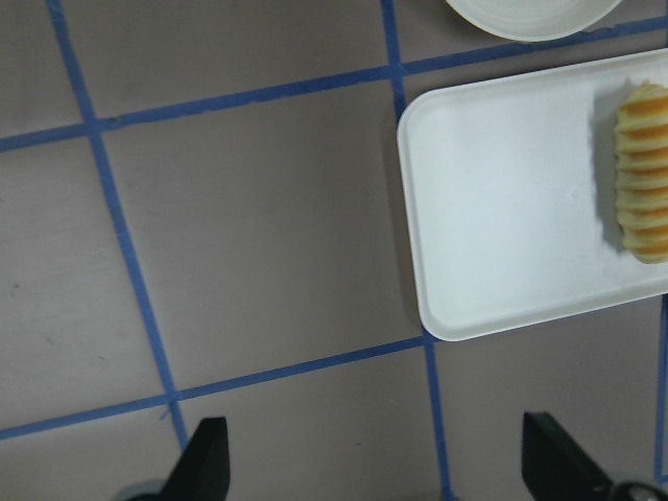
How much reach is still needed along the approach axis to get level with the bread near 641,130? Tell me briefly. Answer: 9.5 inches from the fingertips.
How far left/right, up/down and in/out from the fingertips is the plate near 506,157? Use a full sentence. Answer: It's 5.2 inches to the right, 4.5 inches up and 10.4 inches forward.
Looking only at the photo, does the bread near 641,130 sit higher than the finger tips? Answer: Yes.
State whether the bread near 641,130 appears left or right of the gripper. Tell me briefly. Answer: Going by the photo, right.
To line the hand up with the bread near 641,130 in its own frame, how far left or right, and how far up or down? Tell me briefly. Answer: Move 9.2 inches to the right and 5.3 inches up.
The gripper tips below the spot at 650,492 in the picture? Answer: No.
